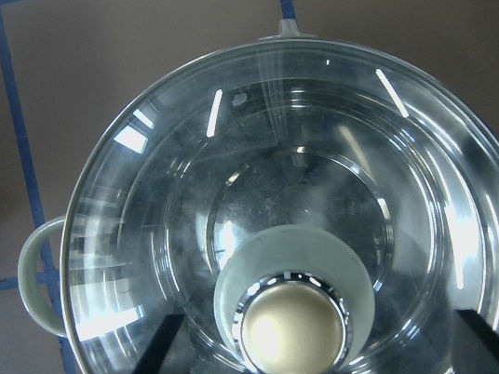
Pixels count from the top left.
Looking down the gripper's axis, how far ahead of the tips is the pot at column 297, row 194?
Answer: Around 5.6 inches.
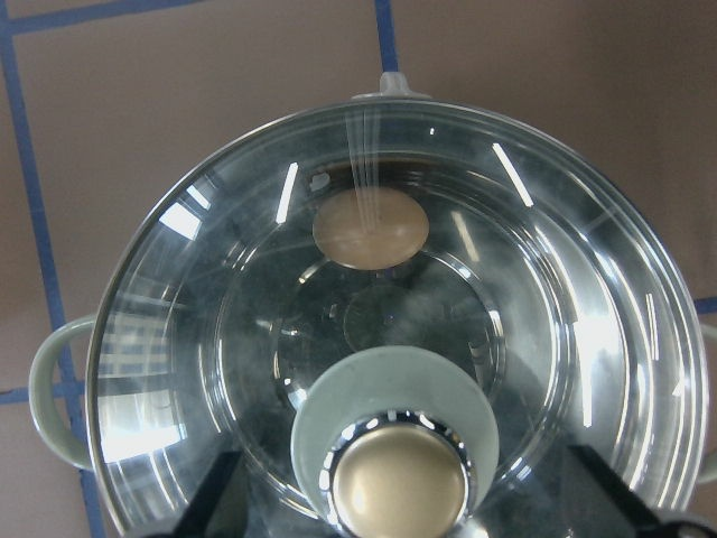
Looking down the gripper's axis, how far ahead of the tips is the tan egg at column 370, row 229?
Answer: Around 4.0 inches.
